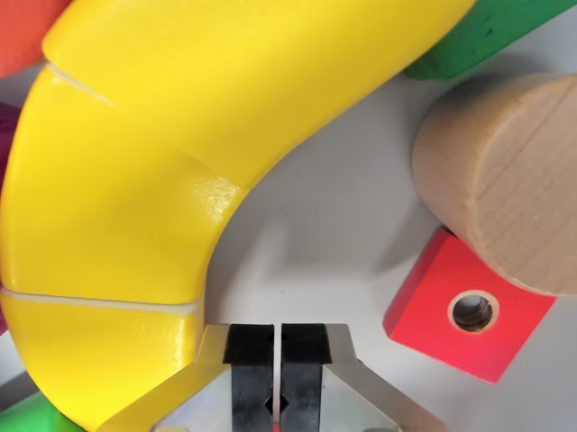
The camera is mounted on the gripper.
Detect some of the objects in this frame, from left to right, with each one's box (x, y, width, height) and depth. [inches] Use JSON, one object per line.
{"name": "yellow curved banana toy", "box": [0, 0, 472, 430], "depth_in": 3.0}
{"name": "orange-red toy", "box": [0, 0, 71, 77], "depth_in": 2.6}
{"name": "red block with hole", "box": [383, 229, 172, 154], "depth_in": 4.9}
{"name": "green block", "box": [406, 0, 171, 80], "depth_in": 3.4}
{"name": "wooden cylinder", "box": [413, 74, 164, 220], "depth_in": 3.2}

